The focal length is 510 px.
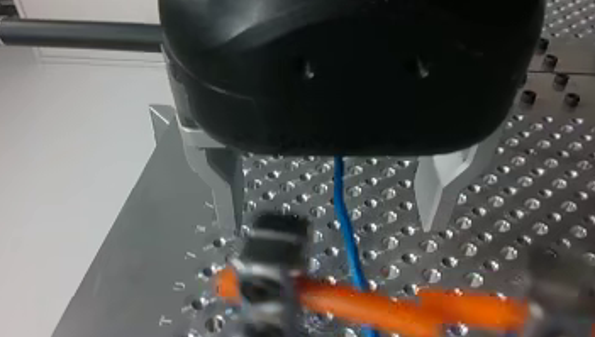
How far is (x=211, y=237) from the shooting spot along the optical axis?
0.906ft

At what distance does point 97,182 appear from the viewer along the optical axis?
1417 millimetres

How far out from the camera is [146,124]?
161.5 centimetres

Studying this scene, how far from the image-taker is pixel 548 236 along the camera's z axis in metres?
0.276

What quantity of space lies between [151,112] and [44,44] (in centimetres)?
23.5

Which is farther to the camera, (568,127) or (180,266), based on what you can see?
(568,127)

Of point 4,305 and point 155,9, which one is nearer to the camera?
point 4,305

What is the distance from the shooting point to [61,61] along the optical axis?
75.50 inches

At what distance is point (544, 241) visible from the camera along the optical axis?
0.273 metres

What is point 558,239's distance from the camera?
0.898 ft

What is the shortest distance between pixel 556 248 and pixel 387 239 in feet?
0.284

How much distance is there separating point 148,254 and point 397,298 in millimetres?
129

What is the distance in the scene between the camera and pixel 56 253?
4.007ft

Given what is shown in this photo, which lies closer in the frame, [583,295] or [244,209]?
[583,295]

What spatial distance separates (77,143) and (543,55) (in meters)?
1.409

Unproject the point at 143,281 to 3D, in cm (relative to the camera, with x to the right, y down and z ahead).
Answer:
(-7.7, 5.6, 25.3)

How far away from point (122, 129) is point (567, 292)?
1.515 metres

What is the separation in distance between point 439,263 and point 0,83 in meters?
1.939

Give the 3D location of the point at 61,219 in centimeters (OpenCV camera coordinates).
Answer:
(-60.1, 13.0, 130.8)

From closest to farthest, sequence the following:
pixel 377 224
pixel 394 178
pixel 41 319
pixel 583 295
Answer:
pixel 583 295, pixel 377 224, pixel 394 178, pixel 41 319

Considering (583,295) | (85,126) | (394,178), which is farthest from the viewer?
(85,126)

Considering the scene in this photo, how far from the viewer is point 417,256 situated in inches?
10.41

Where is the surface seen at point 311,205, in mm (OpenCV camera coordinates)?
(8, 21, 295)
